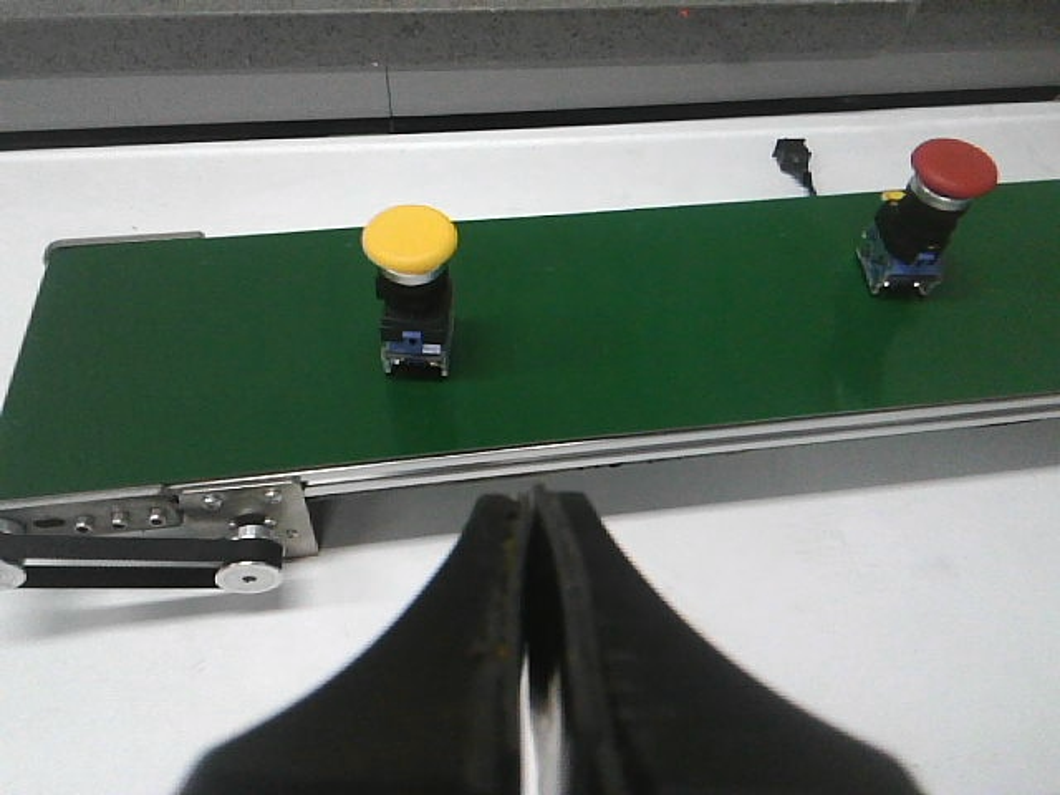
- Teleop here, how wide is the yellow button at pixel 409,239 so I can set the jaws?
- around 0.037 m
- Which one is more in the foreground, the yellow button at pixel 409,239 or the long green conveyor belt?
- the yellow button
